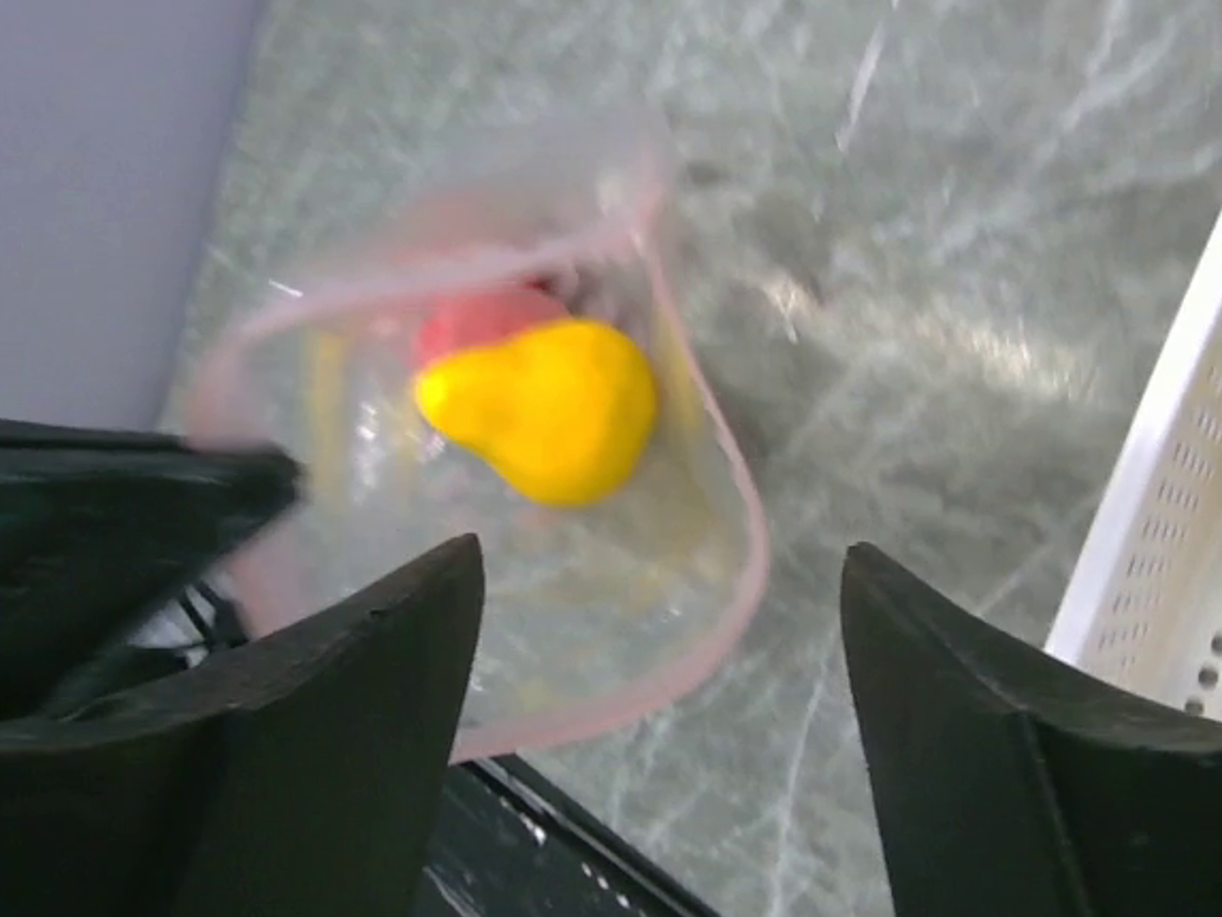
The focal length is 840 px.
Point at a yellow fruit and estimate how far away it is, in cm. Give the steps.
Location: (553, 401)
Opposite edges: (465, 447), (653, 384)
Size in the image = √((653 − 465)² + (447 − 384)²) = 198 px
Physical size ≈ 7.9 cm
Depth = focal length × physical size / size in the image = 840 × 7.9 / 198 = 33.5 cm
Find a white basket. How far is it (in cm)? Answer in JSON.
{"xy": [1208, 600], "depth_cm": 27.9}
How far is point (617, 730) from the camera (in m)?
0.414
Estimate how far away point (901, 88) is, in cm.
35.6
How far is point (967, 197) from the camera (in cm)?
33.8
